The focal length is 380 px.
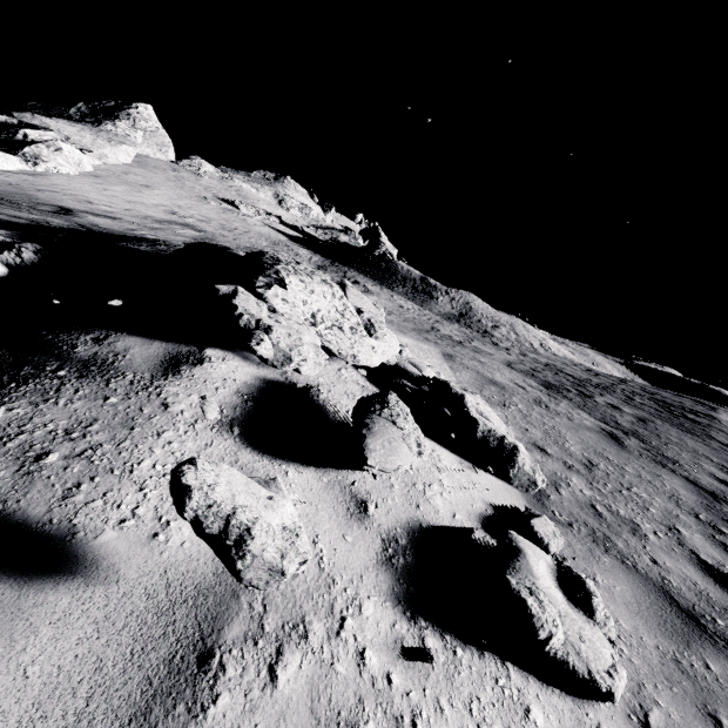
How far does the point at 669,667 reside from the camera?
2647 mm

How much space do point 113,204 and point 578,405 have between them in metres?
24.5

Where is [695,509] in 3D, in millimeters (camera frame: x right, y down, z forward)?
(4785, 2092, 5381)

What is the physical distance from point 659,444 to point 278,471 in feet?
29.6

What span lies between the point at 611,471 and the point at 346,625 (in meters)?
5.47

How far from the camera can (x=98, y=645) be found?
4.88ft

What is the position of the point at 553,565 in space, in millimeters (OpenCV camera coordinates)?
(1424, 1512, 2801)

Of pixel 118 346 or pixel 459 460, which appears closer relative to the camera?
pixel 118 346

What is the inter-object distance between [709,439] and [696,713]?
33.9 feet

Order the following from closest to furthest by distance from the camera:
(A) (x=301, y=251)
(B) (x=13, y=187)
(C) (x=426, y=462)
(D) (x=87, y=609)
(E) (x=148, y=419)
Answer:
(D) (x=87, y=609)
(E) (x=148, y=419)
(C) (x=426, y=462)
(B) (x=13, y=187)
(A) (x=301, y=251)

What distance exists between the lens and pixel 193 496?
153 centimetres

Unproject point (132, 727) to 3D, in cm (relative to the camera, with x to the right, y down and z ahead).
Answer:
(-83, 130, 133)

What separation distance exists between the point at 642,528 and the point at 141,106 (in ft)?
202

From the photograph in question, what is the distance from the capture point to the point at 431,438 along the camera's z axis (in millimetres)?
4321

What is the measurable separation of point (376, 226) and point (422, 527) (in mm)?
43655

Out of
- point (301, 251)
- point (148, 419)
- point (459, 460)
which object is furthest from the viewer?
point (301, 251)

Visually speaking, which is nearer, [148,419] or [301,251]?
[148,419]

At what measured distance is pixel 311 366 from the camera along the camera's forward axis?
3.11 meters

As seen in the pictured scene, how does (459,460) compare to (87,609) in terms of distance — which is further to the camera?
(459,460)

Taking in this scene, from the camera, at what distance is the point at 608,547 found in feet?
12.6

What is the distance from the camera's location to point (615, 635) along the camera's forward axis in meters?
2.78

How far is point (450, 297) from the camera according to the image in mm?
31452

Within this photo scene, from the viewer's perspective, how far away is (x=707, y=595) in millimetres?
3551
